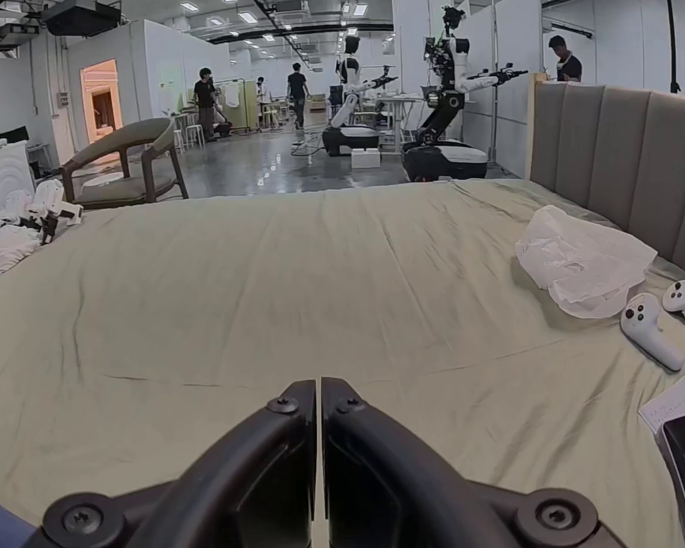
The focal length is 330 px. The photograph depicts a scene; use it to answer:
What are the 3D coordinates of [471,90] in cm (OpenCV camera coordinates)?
(101.2, -137.8, 216.9)

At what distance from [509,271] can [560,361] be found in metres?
0.22

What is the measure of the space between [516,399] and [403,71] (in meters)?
6.03

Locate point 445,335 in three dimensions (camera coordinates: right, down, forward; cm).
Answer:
(13.4, 8.2, 41.8)

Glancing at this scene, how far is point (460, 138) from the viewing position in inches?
158.84

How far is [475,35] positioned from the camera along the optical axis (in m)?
2.97

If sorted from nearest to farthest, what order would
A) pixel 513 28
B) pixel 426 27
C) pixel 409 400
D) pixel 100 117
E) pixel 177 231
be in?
pixel 409 400 < pixel 177 231 < pixel 513 28 < pixel 426 27 < pixel 100 117

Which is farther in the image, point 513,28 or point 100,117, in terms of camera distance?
point 100,117

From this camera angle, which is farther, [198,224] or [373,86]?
[373,86]

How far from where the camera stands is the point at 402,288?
20.45 inches

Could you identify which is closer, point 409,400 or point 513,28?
point 409,400

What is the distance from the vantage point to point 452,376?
358 mm

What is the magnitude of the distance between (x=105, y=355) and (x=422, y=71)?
6.11m

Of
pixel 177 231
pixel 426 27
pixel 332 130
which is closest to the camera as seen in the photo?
pixel 177 231

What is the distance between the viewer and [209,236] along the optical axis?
28.71 inches

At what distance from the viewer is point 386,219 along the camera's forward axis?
0.77 m

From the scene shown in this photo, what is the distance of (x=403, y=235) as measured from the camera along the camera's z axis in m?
0.69

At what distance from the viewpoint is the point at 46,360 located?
34.8 cm

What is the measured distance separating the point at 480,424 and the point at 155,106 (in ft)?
24.87

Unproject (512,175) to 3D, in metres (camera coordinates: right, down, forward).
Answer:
(1.652, -0.908, 2.856)

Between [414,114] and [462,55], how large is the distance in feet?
8.18

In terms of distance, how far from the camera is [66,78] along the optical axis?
479.3 centimetres

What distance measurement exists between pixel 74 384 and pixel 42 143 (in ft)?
26.83
